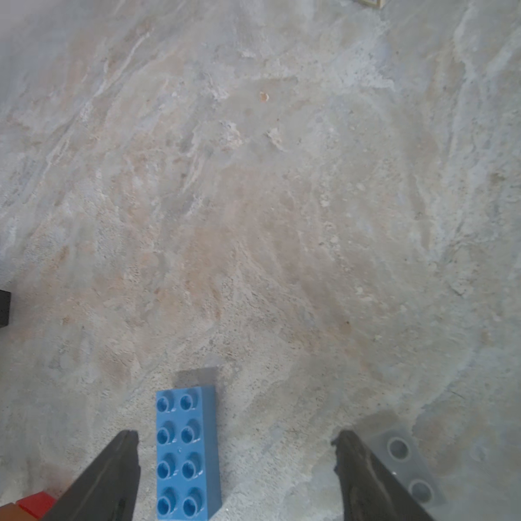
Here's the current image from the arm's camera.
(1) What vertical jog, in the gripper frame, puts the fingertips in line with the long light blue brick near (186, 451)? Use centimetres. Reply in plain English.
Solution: The up/down move of the end effector in its own frame that lines it up with the long light blue brick near (186, 451) is 7.1 centimetres down.
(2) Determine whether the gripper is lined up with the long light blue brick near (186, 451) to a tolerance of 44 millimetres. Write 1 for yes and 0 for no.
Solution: 0
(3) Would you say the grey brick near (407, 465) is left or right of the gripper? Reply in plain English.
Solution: From the hand's current position, the grey brick near (407, 465) is to the right.
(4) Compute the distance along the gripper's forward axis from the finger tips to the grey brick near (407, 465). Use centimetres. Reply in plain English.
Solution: The forward distance from the fingertips along the gripper's axis to the grey brick near (407, 465) is 2.0 centimetres.
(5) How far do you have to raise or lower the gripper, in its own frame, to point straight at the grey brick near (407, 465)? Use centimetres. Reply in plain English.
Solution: The TCP, moving up or down in the tool frame to center on the grey brick near (407, 465), needs to go 4.2 centimetres down.
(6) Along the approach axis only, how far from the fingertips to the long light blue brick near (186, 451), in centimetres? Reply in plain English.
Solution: In the gripper's forward direction, the gap from the tips to the long light blue brick near (186, 451) measures 4.5 centimetres.
